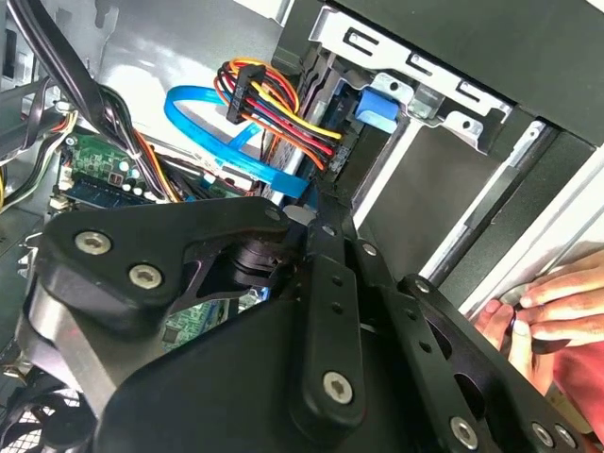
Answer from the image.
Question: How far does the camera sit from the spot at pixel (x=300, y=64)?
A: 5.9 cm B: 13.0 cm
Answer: B

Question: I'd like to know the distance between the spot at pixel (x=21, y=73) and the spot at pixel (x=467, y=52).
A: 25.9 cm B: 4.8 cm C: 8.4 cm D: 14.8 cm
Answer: A

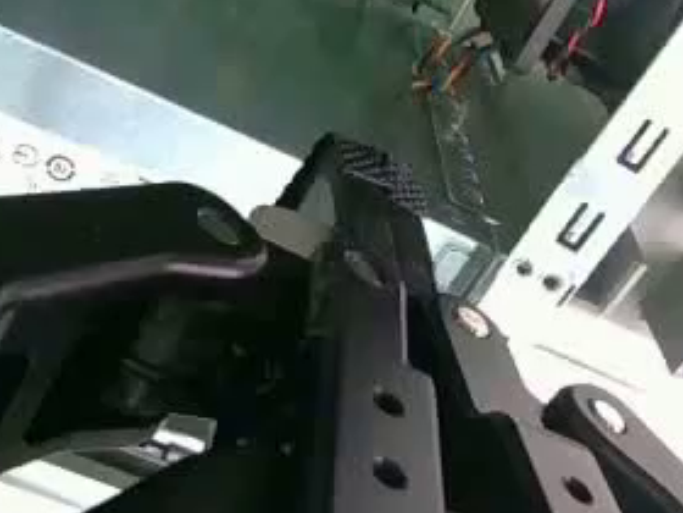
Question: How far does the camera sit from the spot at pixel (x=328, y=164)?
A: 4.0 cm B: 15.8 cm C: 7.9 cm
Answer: B

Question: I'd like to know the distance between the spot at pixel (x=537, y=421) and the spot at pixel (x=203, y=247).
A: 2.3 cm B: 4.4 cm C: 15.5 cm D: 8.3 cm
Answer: B

